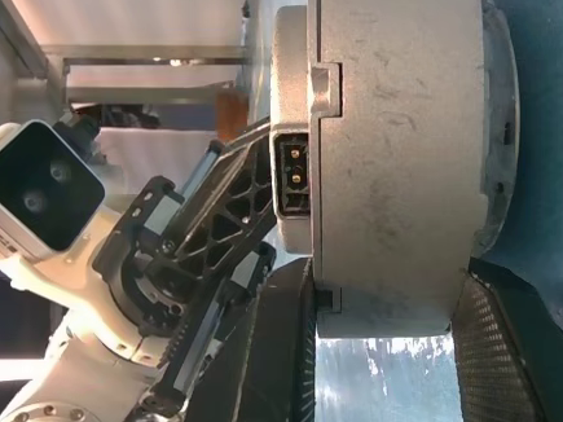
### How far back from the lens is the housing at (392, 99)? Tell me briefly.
The housing at (392, 99) lies at roughly 75 mm from the camera.

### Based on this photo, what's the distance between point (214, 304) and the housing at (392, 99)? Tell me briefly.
Between point (214, 304) and the housing at (392, 99), the distance is 102 mm.

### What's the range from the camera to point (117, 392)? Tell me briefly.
From where the picture was taken, point (117, 392) is about 237 mm away.

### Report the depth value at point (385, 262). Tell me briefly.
From the viewpoint of this photo, point (385, 262) is 81 mm away.

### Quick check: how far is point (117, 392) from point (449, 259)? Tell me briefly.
The direct distance between point (117, 392) and point (449, 259) works out to 201 mm.

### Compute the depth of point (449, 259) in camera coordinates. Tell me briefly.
From the viewpoint of this photo, point (449, 259) is 80 mm away.

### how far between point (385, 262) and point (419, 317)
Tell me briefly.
Measured in 3D, the distance from point (385, 262) to point (419, 317) is 14 mm.

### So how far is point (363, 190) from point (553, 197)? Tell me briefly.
Straight-line distance, point (363, 190) to point (553, 197): 45 mm.

